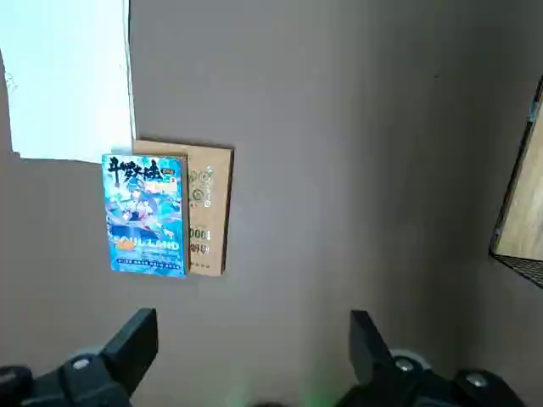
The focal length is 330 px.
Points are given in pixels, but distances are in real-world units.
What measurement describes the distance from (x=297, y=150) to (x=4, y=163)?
0.535 meters

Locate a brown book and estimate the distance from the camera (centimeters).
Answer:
[208,208], 57.6 centimeters

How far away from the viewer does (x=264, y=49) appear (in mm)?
521

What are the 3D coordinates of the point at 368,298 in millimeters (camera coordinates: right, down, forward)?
(177, 168, 608)

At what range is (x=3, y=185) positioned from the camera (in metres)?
0.609

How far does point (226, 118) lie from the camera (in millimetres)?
551

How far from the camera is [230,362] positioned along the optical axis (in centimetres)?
66.3

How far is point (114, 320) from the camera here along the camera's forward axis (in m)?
0.662

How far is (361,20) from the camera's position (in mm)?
500

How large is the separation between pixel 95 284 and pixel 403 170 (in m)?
0.615

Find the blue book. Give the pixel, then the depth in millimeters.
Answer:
(145, 216), 565 millimeters

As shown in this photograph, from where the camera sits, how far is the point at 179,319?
0.649 meters

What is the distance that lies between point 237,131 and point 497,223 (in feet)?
1.544

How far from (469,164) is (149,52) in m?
0.557

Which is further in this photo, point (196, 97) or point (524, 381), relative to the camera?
point (524, 381)

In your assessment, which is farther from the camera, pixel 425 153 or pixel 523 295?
pixel 523 295

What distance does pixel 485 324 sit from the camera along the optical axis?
1.980 feet

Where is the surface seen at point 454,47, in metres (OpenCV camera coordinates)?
(0.278, -0.247, 0.499)

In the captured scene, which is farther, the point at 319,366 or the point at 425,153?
the point at 319,366

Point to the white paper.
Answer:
[69,76]
